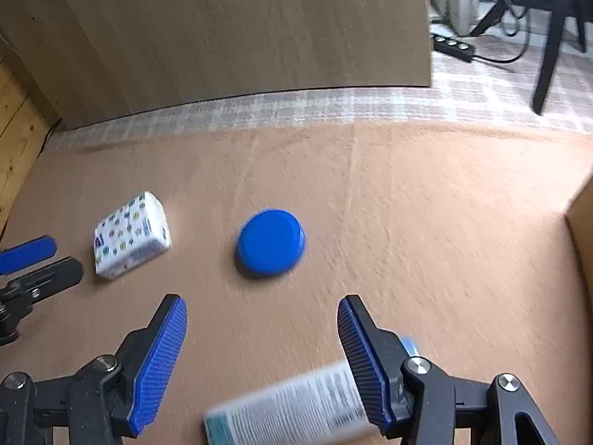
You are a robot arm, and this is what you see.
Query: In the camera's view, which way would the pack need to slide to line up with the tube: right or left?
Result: right
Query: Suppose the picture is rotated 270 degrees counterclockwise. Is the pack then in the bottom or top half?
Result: top
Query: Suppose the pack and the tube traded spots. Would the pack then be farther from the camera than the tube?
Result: no
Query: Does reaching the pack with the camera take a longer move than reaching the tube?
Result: yes
